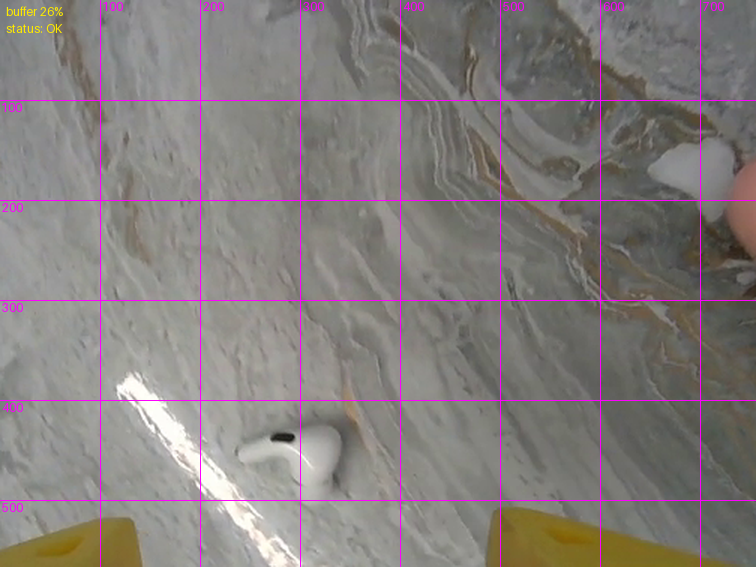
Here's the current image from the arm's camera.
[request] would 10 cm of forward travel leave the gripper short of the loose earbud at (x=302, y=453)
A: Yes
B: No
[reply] B
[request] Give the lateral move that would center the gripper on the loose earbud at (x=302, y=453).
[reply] Left: 0.3 cm
